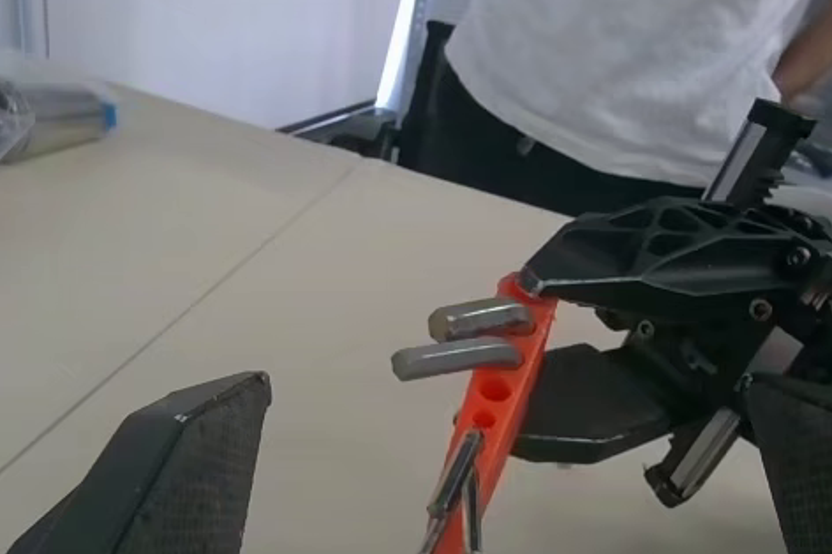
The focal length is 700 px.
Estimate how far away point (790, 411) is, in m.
0.090
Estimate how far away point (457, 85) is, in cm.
86.2
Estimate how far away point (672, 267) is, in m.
0.142
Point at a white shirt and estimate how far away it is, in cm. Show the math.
Pixel: (623, 36)
Endpoints: (448, 48), (783, 48)
Apparent size = 783 − 448 = 335 px
Real size ≈ 37.9 cm
Distance from the camera = focal length × real size / apparent size = 700 × 37.9 / 335 = 79.2 cm
